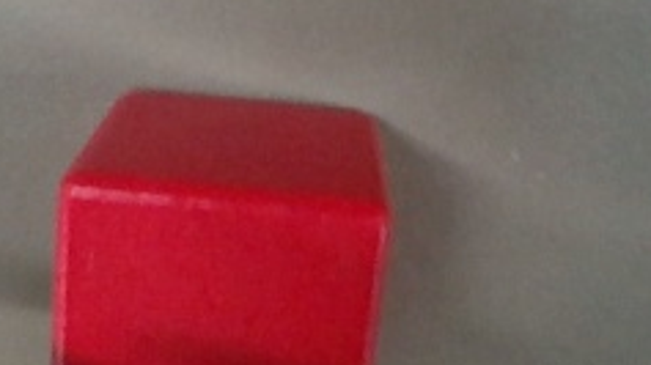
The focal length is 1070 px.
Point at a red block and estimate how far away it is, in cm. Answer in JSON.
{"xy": [215, 292], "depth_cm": 16.0}
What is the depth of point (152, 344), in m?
0.16
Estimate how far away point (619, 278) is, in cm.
20.9
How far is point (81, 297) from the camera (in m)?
0.16
